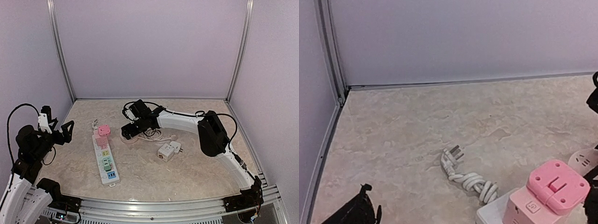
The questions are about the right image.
Which way should the end effector shift to line up with the plug at [453, 155], left or right? left
How far in front of the end effector tip, along its axis, is the pink cube adapter at [547, 196]? Use centimetres. Leave out the unit. 10.9
What lateral offset separates the pink cube adapter at [547, 196] from the gripper's fingertips? Use centimetres. Leave out the unit. Positive means left. -7.6
How far ahead of the fingertips, along the approach axis, is the plug at [453, 155]? Use centimetres. Leave out the unit. 26.1
